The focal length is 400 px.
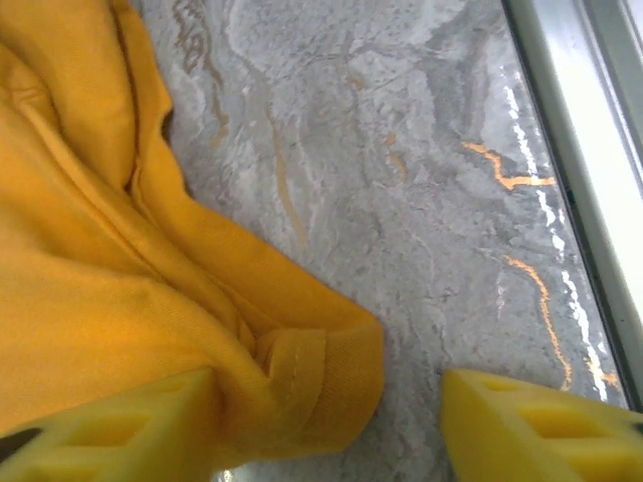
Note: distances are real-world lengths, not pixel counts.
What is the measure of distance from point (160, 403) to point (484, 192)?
0.274 ft

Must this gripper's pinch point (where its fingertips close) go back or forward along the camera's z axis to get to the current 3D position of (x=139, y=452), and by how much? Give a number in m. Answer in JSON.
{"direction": "back", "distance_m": 0.034}

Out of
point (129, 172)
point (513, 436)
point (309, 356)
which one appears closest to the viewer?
point (513, 436)

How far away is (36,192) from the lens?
104mm

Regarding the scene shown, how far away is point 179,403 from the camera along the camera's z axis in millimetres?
73

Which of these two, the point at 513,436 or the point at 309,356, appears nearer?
the point at 513,436

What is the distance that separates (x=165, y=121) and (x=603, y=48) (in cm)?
11.7

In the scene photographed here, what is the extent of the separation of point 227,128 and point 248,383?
0.233 feet

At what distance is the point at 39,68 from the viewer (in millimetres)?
119

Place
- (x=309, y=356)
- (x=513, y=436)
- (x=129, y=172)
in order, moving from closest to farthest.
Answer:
(x=513, y=436) < (x=309, y=356) < (x=129, y=172)

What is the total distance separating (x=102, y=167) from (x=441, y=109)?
0.093m

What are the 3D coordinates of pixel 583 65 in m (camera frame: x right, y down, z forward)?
(0.059, -0.041, 0.090)

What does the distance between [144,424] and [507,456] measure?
0.202ft

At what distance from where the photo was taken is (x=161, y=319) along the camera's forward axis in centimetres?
9.3

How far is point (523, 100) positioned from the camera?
94mm

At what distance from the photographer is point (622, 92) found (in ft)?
0.286

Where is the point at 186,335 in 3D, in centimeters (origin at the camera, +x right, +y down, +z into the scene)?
(-3.3, 2.2, 9.2)

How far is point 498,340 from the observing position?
90 millimetres

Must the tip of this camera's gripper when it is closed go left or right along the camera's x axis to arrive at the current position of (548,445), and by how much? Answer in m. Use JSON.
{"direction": "right", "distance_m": 0.032}

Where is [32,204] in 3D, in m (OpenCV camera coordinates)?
(-0.078, -0.010, 0.104)

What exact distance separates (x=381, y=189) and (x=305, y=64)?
1.66 inches

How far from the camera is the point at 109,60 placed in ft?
0.383

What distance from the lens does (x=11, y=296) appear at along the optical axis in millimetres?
97

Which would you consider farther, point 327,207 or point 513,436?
point 327,207

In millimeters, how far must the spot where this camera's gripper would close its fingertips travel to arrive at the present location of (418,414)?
21

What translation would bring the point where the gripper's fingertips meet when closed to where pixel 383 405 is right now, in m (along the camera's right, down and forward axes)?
(0.013, 0.005, 0.003)
